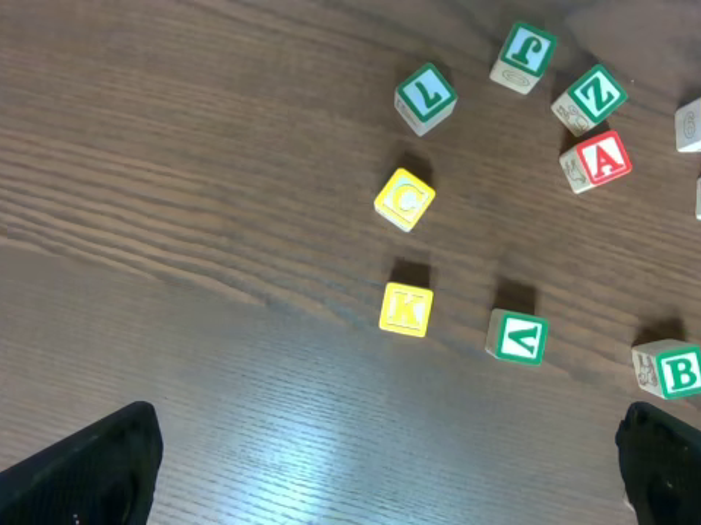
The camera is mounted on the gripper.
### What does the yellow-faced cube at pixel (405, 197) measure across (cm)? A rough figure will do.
3

